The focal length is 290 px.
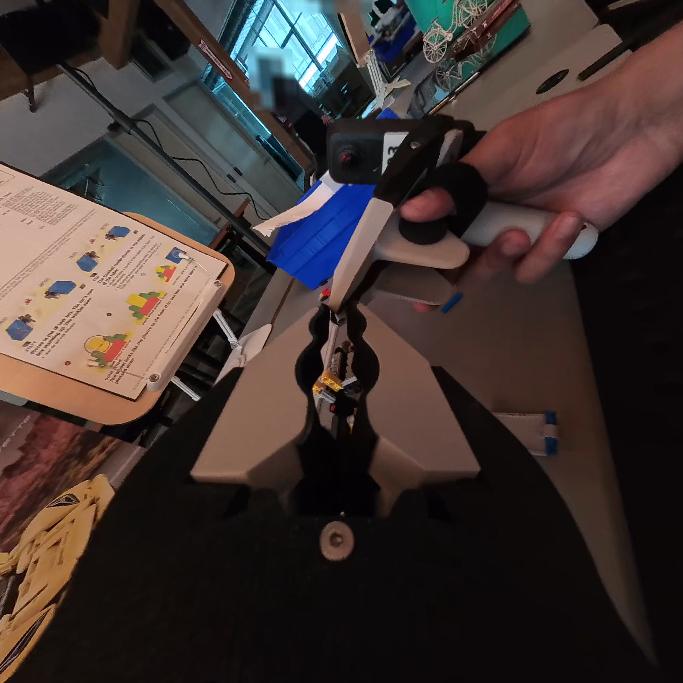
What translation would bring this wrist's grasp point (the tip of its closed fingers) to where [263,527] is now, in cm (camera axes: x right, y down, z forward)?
(-1.4, 4.8, -10.1)

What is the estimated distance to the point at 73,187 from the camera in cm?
342.1

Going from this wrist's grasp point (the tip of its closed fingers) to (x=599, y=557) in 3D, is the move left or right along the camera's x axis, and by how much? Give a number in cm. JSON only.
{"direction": "right", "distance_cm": 11.4}

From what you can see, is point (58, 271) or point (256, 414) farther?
point (58, 271)

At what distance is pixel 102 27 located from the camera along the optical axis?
3.51m

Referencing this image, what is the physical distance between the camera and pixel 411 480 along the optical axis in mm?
65

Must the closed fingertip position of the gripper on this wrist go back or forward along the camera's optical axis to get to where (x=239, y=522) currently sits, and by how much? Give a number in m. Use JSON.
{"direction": "back", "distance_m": 0.101}

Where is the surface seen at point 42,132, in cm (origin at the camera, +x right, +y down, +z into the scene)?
(-325.8, -227.6, 312.6)

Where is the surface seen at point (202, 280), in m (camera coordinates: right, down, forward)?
(-0.250, -0.110, 0.518)

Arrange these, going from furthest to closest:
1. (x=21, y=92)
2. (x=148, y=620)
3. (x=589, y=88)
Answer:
(x=21, y=92)
(x=589, y=88)
(x=148, y=620)

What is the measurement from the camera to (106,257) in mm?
475

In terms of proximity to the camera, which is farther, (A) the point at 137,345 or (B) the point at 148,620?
(A) the point at 137,345

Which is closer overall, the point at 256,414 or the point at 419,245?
the point at 256,414

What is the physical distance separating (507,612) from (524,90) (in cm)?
59.7

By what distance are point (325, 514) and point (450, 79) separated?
37.68 inches

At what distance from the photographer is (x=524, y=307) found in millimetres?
220

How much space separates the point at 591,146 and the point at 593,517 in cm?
18.6

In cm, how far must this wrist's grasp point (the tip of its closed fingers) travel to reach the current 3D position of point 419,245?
5.5

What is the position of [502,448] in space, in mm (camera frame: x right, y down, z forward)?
(39, 26, 70)

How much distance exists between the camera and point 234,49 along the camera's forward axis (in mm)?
4597

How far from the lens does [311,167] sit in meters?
3.99

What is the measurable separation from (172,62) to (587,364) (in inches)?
258.10

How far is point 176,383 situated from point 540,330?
52.1 cm

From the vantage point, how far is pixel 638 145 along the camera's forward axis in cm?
15.0

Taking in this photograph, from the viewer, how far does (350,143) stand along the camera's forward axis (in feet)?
0.73

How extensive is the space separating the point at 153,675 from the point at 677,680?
157 millimetres

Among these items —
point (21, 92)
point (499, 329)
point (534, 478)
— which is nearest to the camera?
point (534, 478)
